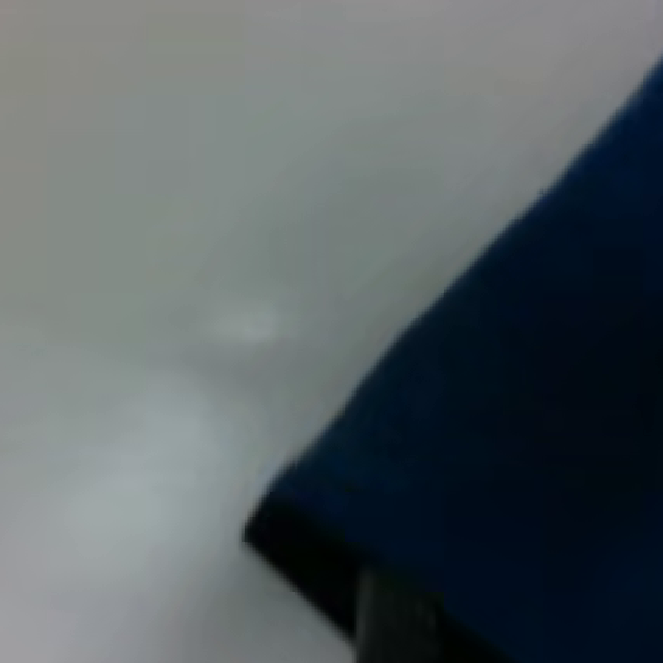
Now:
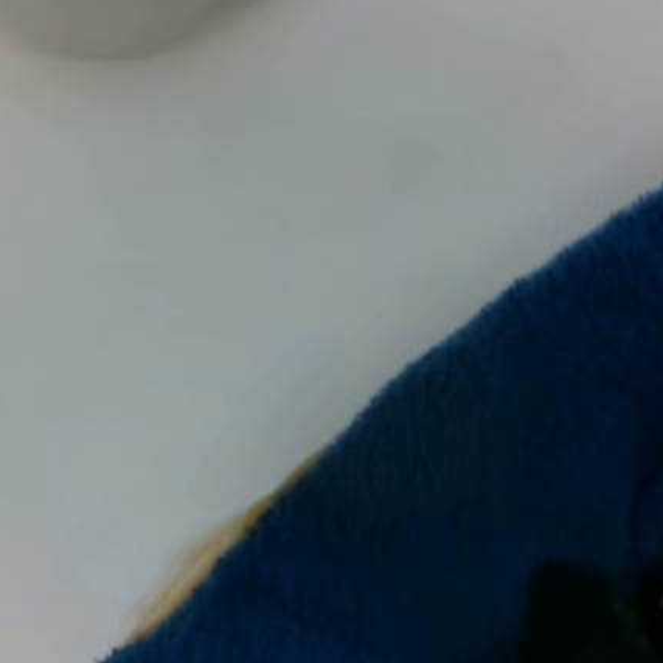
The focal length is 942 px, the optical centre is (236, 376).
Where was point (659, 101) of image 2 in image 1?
out of view
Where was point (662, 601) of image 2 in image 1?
on the gripper
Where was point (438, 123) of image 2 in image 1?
out of view
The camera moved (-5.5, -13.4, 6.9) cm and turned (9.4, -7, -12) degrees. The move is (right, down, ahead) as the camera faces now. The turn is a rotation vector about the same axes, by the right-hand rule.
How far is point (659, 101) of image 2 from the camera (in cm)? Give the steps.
Same point in image 1: out of view, so can't triangulate
Depth ≈ 14.6 cm
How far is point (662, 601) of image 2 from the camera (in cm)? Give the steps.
Same point in image 1: it moves with the camera, so can't triangulate
Depth ≈ 11.9 cm
